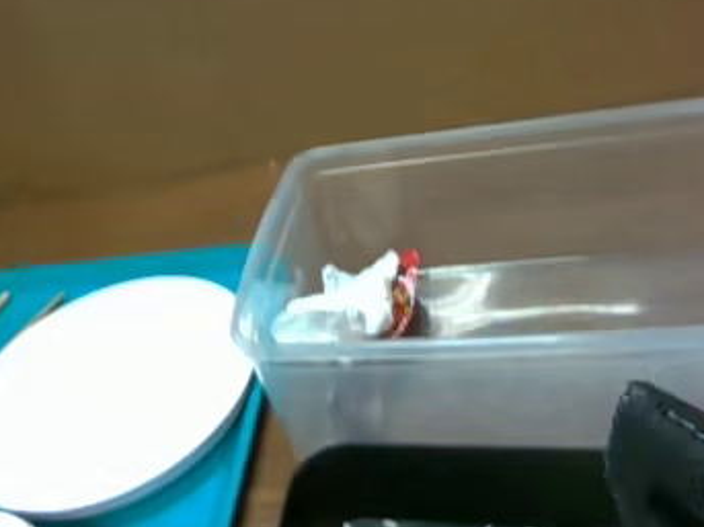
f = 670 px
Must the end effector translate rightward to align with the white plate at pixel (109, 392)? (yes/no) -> No
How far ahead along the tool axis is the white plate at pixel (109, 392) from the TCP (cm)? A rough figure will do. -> Around 25 centimetres
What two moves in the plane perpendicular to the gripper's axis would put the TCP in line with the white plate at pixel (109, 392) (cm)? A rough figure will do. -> Left by 11 centimetres, then down by 23 centimetres
